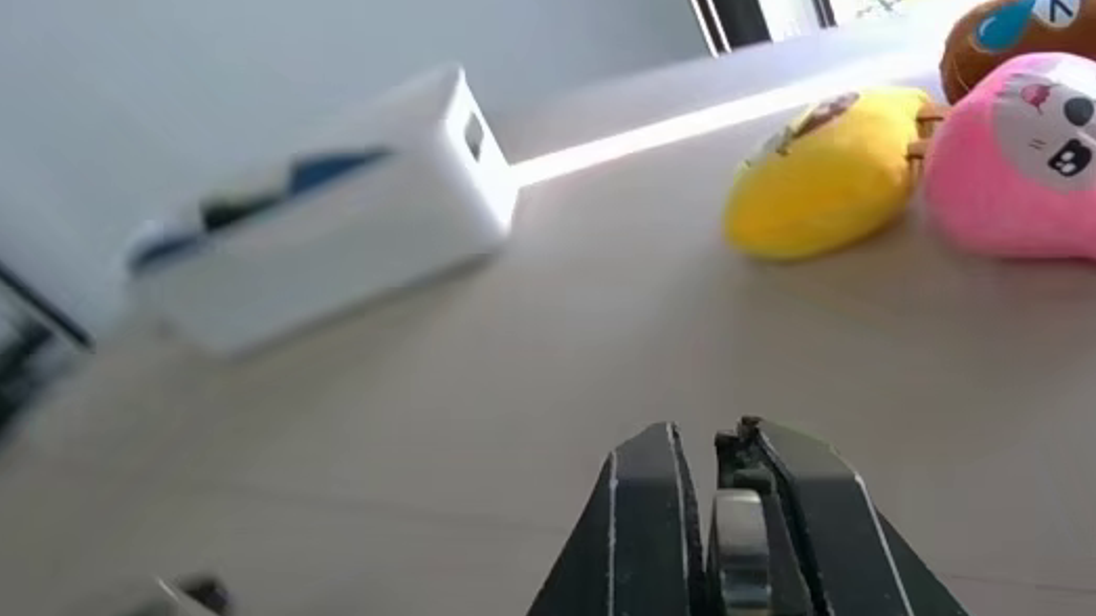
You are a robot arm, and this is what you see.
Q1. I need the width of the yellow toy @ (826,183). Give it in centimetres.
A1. 6.0 centimetres

